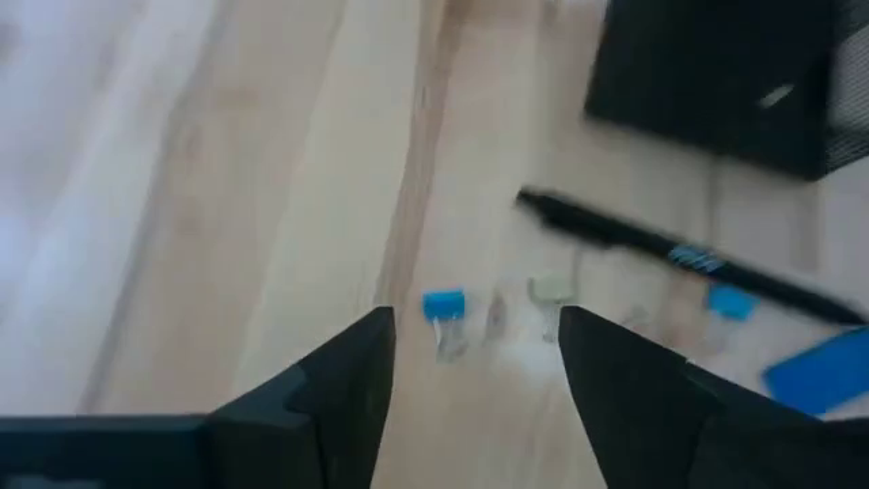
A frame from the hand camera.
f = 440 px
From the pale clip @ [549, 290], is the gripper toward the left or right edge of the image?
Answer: left
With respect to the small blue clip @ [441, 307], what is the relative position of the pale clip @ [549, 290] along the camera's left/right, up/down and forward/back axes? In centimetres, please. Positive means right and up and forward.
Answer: [+4.2, +0.6, +0.5]
